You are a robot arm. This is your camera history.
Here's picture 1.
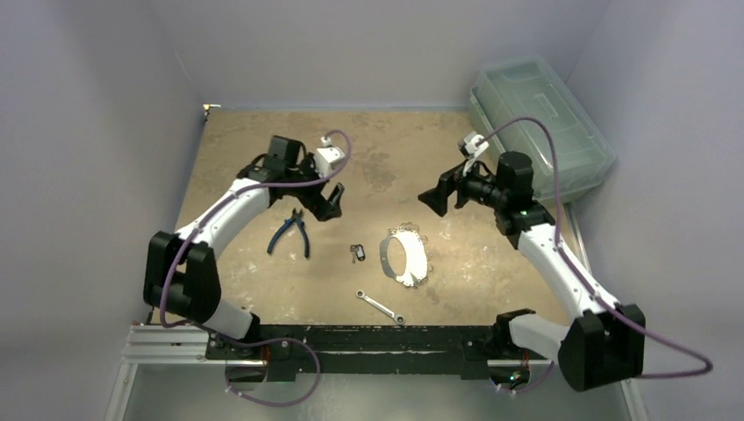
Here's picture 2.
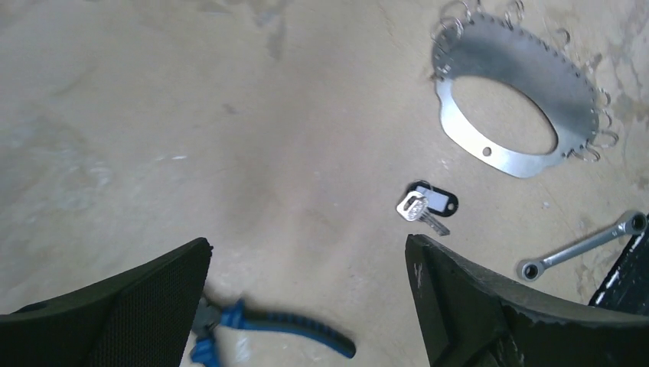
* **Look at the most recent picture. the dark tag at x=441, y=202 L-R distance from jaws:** right: 10.5 cm
